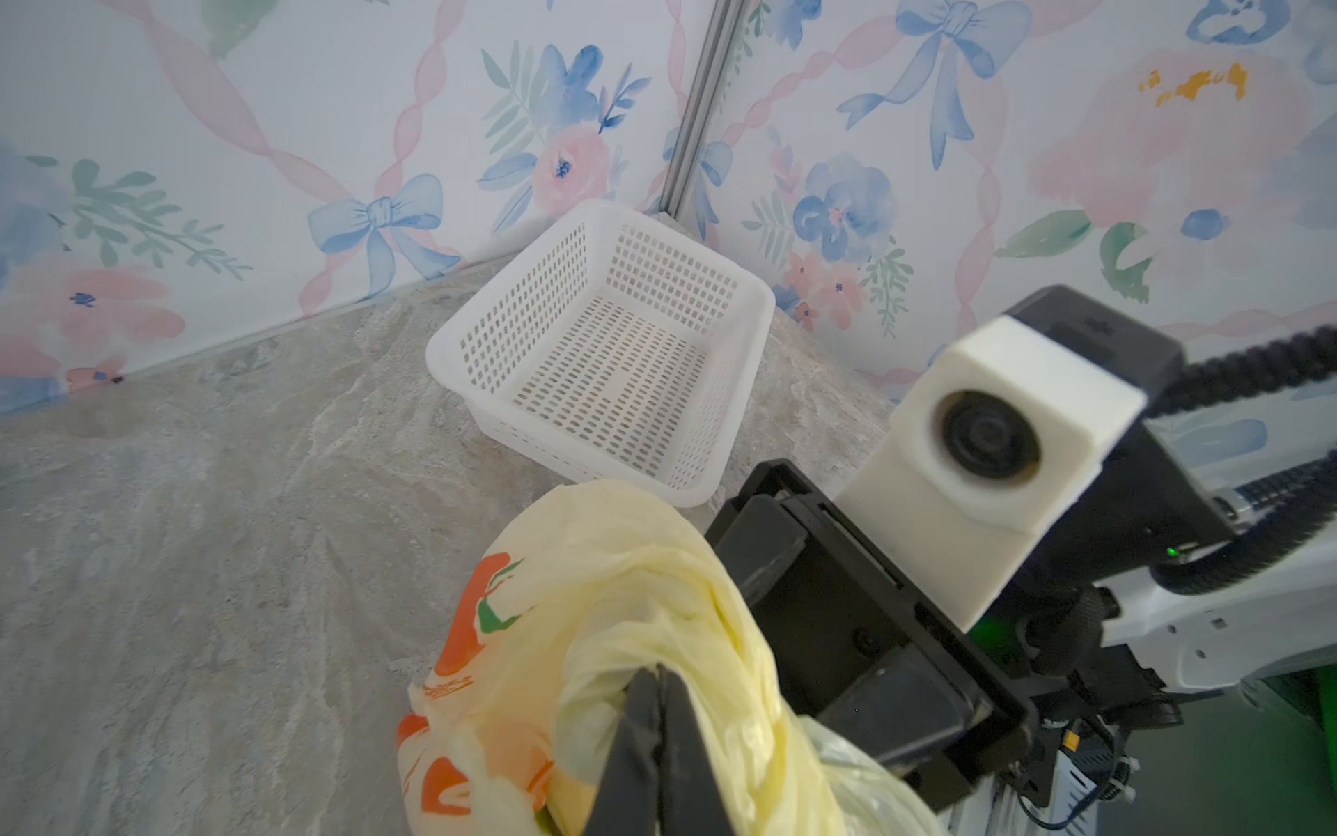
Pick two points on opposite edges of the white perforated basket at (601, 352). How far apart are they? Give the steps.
True size ≈ 26.6 cm
Opposite edges: (487, 283), (741, 417)
Size in pixels = √((741 − 487)² + (417 − 283)²) = 287 px
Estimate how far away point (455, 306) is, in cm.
55.7
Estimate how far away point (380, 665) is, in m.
0.339
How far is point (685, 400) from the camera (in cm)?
56.7
